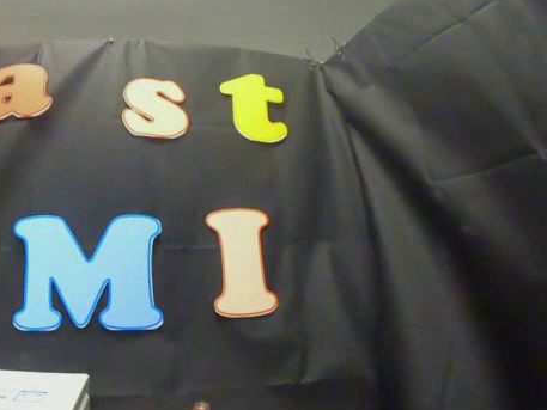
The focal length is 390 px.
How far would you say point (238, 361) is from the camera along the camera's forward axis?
2.735 ft

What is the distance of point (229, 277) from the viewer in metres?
0.90

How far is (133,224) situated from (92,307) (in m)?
0.24

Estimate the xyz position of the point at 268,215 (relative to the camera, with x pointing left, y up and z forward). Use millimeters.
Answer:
(12, -31, 1001)

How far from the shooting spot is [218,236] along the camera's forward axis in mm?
929

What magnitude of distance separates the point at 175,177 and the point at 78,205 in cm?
25.3

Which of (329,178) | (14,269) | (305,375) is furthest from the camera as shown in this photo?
(329,178)

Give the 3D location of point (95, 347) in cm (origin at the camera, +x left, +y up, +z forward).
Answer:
(37.8, -35.4, 72.0)

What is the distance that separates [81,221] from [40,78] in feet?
1.68

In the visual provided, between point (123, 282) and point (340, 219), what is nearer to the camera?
point (123, 282)

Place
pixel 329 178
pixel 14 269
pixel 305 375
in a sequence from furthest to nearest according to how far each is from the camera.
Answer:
1. pixel 329 178
2. pixel 305 375
3. pixel 14 269

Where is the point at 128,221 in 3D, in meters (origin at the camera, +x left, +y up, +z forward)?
(0.336, -0.041, 0.853)

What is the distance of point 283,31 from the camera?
2.41 m

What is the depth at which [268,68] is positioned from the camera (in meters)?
1.23

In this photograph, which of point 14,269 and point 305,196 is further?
point 305,196

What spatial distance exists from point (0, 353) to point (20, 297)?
15.9cm

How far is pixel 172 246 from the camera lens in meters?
0.87

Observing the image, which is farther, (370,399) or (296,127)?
(296,127)

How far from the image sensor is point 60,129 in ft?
2.84

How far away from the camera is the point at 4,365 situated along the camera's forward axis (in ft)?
2.02

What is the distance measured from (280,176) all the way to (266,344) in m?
0.50

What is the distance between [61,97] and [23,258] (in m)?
0.52

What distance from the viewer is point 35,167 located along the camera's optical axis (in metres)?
0.80
